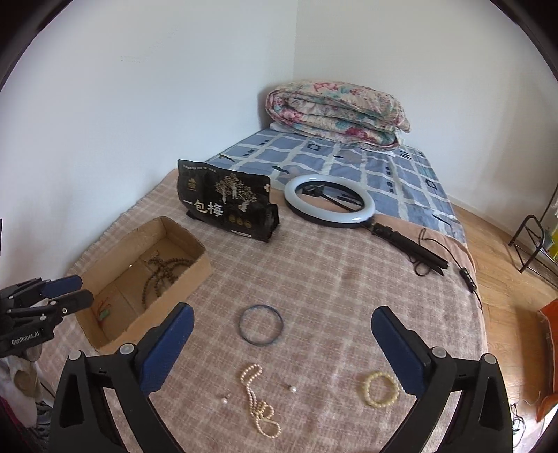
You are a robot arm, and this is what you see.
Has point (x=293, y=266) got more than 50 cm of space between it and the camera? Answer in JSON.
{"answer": false}
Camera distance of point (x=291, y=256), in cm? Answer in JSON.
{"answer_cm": 41.9}
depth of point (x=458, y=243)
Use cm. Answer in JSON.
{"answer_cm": 47.8}
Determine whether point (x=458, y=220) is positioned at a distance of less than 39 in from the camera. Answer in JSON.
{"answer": true}
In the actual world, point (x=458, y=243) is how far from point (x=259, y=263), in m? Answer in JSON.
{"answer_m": 0.576}
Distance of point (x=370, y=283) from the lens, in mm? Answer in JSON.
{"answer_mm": 379}
